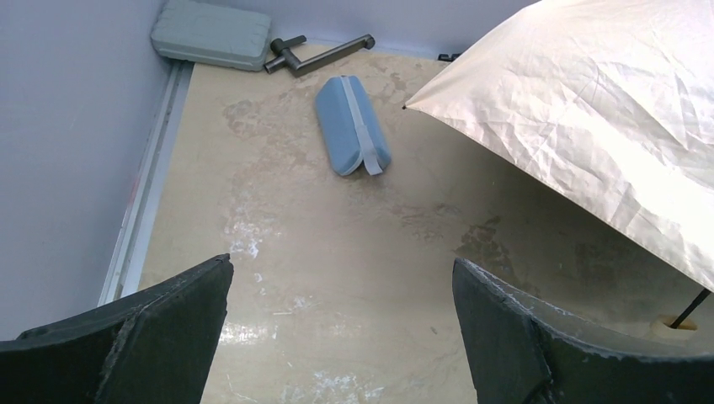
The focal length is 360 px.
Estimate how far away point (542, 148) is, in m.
0.258
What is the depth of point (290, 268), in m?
0.555
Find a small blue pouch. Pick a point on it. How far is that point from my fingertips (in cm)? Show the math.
Where the fingertips would meet: pixel (343, 264), depth ≈ 14.8 cm
Small blue pouch: pixel (353, 135), depth ≈ 59.2 cm
Ahead = object depth - fingertip depth = 59.2 - 14.8 = 44.4 cm
Right of the fingertips ≈ -0.8 cm
Down from the fingertips ≈ -13.9 cm
Straight-line distance = √(ahead² + right² + down²) = √(44.4² + (-0.8)² + (-13.9)²) = 46.5 cm
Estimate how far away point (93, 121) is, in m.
0.498
